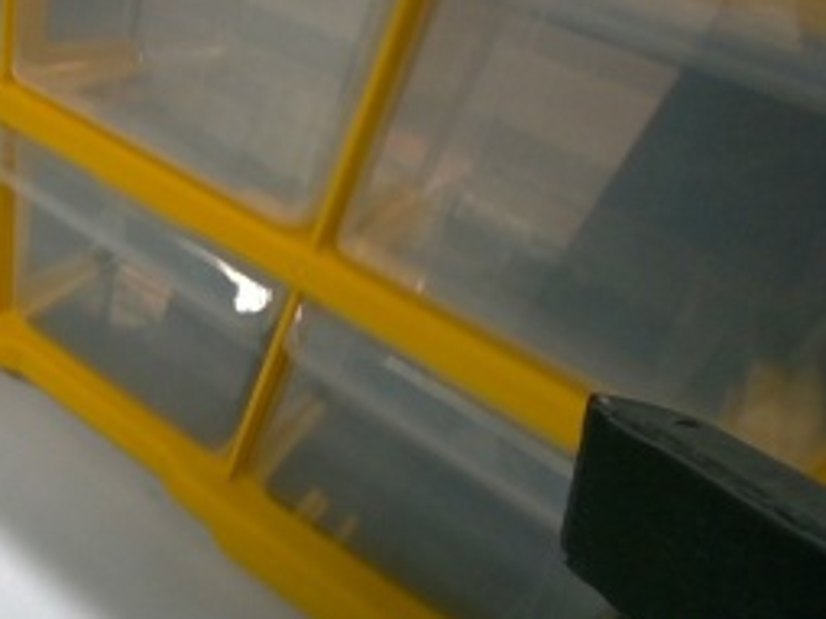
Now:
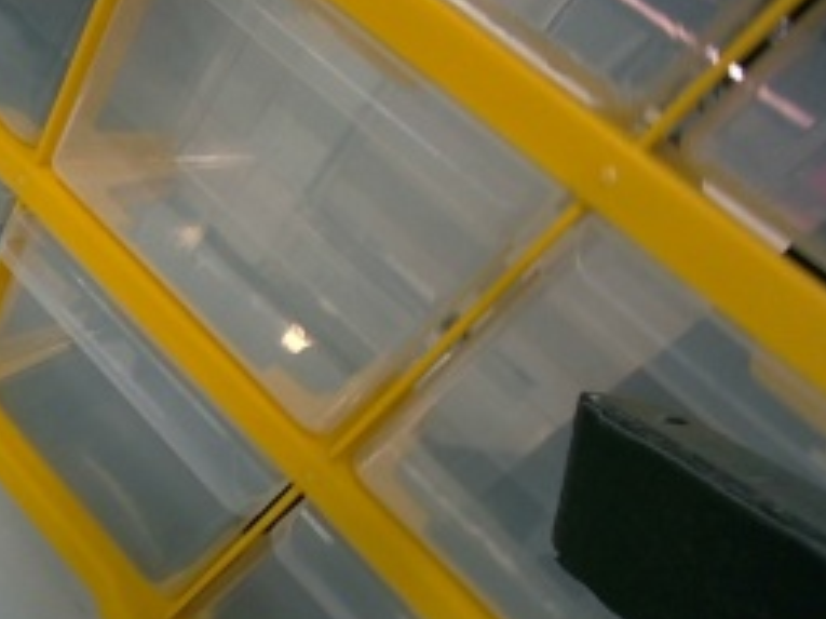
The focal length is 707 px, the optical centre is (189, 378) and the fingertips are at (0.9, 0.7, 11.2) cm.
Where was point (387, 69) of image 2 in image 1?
out of view
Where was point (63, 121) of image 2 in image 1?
[11, 35]
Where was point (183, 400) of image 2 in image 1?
[174, 246]
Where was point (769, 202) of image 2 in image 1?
out of view
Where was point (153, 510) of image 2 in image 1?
[191, 380]
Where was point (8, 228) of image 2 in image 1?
out of view
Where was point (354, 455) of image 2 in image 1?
[335, 236]
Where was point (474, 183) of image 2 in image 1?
out of view
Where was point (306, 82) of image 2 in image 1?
out of view
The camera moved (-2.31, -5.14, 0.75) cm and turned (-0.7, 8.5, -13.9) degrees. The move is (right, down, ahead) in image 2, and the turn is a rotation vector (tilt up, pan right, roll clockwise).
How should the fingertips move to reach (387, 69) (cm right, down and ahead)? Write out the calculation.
Same point in image 1: out of view, so can't triangulate
Depth by eye ≈ 14.7 cm
Right of the camera = (x − centre x) × depth / focal length = (387 − 189) × 14.7 / 707 = 4.1 cm
Down from the camera = (y − centre y) × depth / focal length = (69 − 378) × 14.7 / 707 = -6.4 cm
Offset = (right, down, depth) − fingertips = (4.1, -6.4, 14.7) − (0.9, 0.7, 11.2) = (3.2, -7.1, 3.5) cm
Between the fingers? no
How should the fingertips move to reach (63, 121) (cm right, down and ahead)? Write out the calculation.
Same point in image 1: (11, 35)
Lens distortion: small
Without the rotation = (11, 35) rotated by (0.7, -8.5, 13.9) degrees = (-11, -37)
Parallax in y = -37 − 121 = -158 px
Pixels from centre = -37 − 378 = -415 px
Depth = (focal length × move down − pixels from centre × move ahead) / parallax = (707 × (-5.14) − (-415) × 0.75) / (-158) = (-3633.98 − (-311.25)) / (-158) = -3322.73 / (-158) = 21.0 cm
Right of the camera = (x − centre x) × depth / focal length = (63 − 189) × 21.0 / 707 = -3.7 cm
Down from the camera = (y − centre y) × depth / focal length = (121 − 378) × 21.0 / 707 = -7.6 cm
Offset = (right, down, depth) − fingertips = (-3.7, -7.6, 21.0) − (0.9, 0.7, 11.2) = (-4.6, -8.3, 9.8) cm
Between the fingers? no
